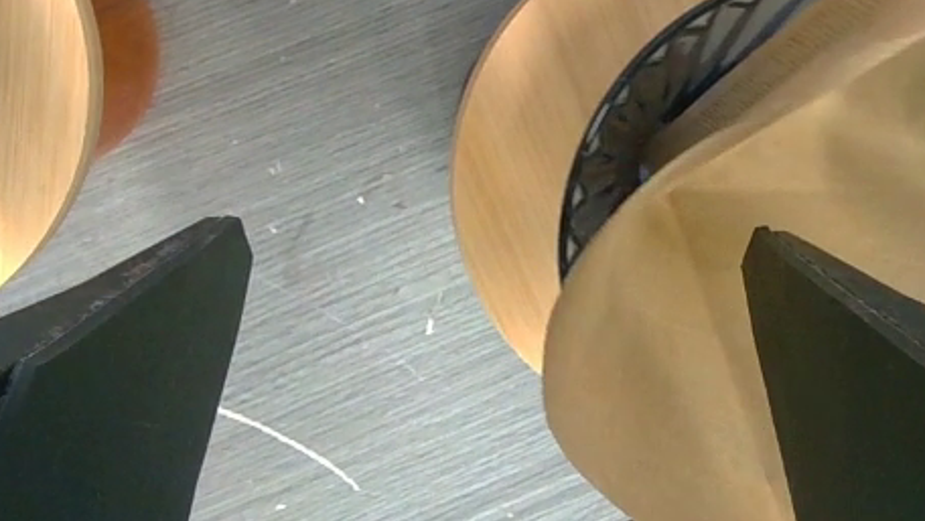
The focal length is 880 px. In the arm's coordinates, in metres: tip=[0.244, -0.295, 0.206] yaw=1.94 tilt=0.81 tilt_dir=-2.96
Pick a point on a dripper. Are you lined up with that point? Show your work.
Dripper: pixel (518, 116)
Going straight down, the gripper lands at: (453, 203)
Error right in the picture ≈ 0.014 m
Error up in the picture ≈ 0.019 m
Picture right, in the arm's axes = (cos(yaw), sin(yaw)) = (cos(1.94), sin(1.94)) = (-0.361, 0.933)
Picture up, in the arm's axes = (-sin(yaw), cos(yaw)) = (-0.933, -0.361)
Move = error right × picture right + error up × picture up = 0.014 × (-0.361, 0.933) + 0.019 × (-0.933, -0.361) = (-0.023, 0.006) m
New position = tip + move = (0.244, -0.295) + (-0.023, 0.006) = (0.221, -0.289) m
Length of the move = √((-0.023)² + 0.006²) = 0.024 m
Lined up (within 0.02 m)? 0.024 ≥ 0.02, so no
